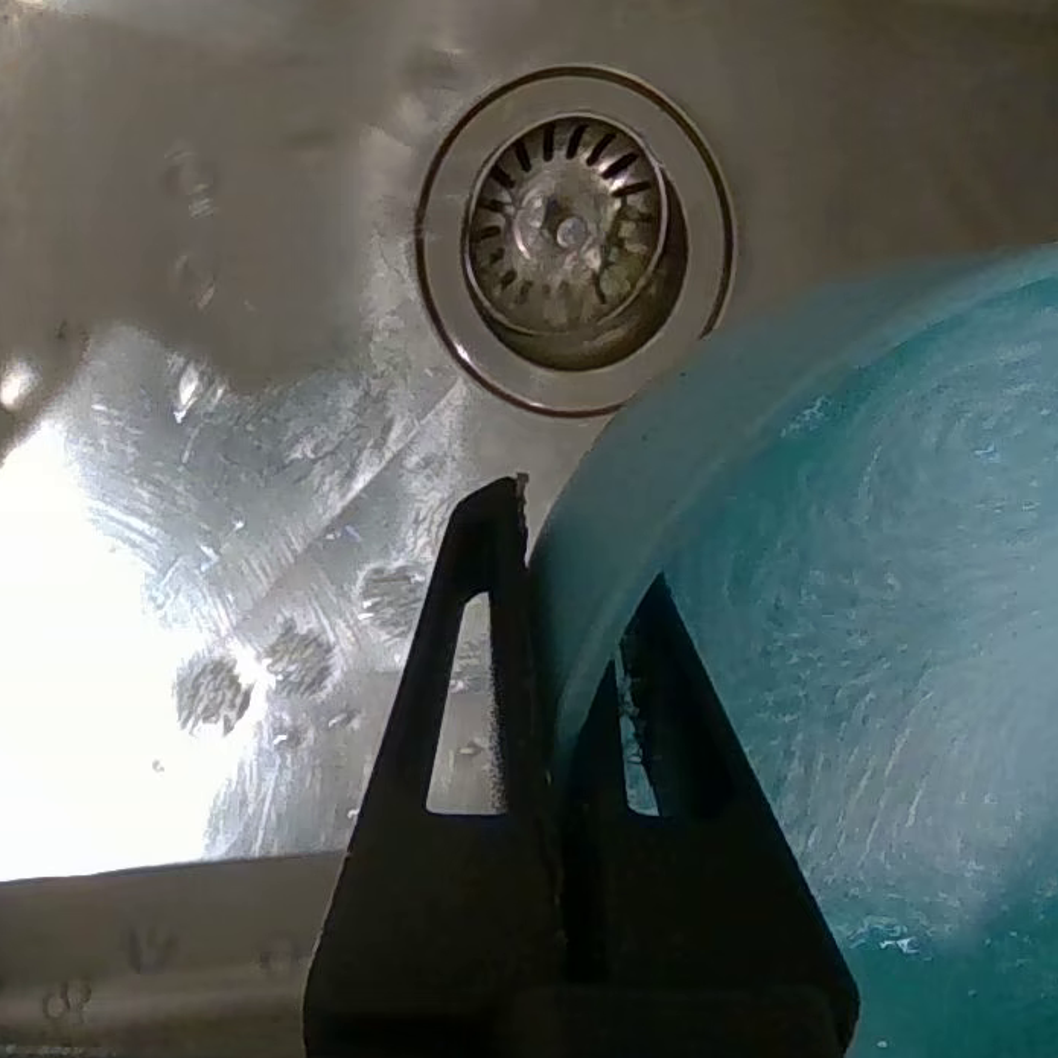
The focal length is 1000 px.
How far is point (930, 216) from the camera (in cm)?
37.0
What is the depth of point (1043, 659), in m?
0.153
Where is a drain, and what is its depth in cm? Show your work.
Position in the image: (571, 268)
Edge pixels: (443, 336), (697, 140)
Size in the image = sqrt((697 - 443)**2 + (336 - 140)**2) = 321 px
Actual size ~ 11.2 cm
Depth = focal length * actual size / size in the image = 1000 * 11.2 / 321 = 34.9 cm
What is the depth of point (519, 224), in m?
0.334
